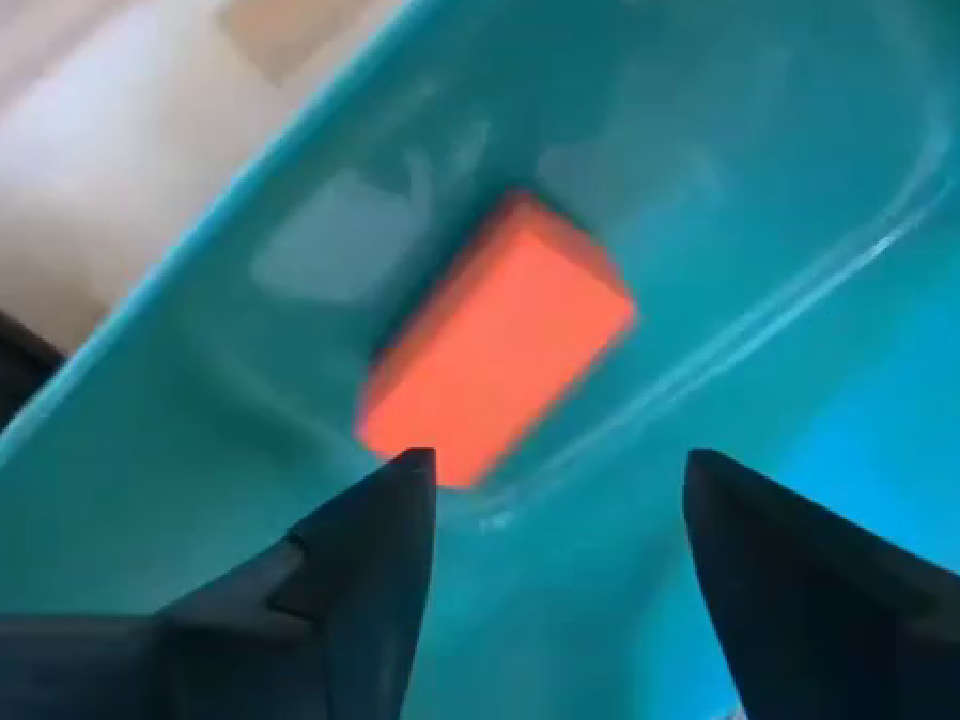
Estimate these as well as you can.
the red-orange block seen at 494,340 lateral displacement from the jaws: 0.013 m to the left
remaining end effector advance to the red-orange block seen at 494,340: 0.037 m
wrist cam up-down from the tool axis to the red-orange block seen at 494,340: 0.012 m up
